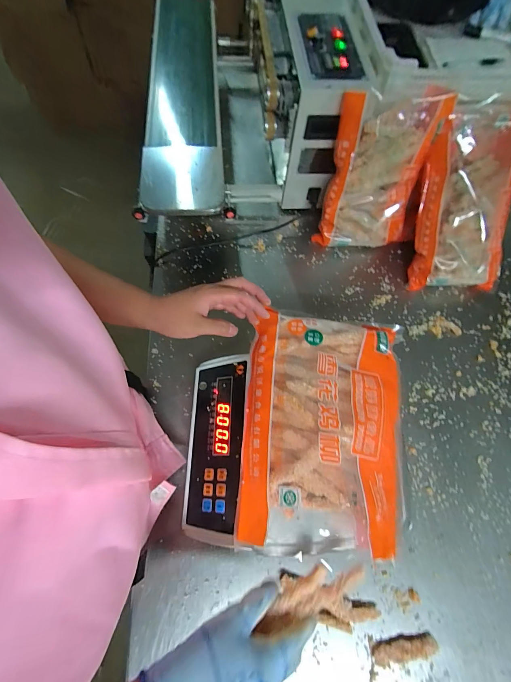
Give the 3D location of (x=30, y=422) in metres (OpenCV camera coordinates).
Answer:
(-0.124, 0.045, 0.170)

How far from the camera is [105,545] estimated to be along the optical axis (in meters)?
0.20

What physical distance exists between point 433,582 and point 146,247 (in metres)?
1.52

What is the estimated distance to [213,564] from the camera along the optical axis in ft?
1.57

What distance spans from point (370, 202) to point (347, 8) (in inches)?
18.90

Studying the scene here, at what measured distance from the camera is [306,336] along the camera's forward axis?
17.36 inches

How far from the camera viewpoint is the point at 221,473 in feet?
1.54

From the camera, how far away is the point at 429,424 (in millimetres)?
589

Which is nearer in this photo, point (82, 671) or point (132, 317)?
point (82, 671)

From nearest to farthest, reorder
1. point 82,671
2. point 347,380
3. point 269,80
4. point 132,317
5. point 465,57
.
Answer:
1. point 82,671
2. point 132,317
3. point 347,380
4. point 269,80
5. point 465,57

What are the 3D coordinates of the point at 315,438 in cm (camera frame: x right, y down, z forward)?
(7.6, 12.2, 38.6)

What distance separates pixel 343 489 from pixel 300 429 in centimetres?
9.5

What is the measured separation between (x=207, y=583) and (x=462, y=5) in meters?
1.25

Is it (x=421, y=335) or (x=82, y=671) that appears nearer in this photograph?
(x=82, y=671)

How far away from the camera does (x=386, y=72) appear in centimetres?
55.5

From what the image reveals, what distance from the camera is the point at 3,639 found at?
0.15m

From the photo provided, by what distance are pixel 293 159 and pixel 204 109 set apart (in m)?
0.22

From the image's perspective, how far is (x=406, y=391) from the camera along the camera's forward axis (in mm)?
614

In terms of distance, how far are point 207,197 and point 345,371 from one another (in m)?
0.39

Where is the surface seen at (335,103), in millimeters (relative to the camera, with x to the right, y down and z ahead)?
(145, -428, 554)

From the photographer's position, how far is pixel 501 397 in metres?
0.61

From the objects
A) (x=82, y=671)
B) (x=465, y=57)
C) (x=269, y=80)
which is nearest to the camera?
(x=82, y=671)
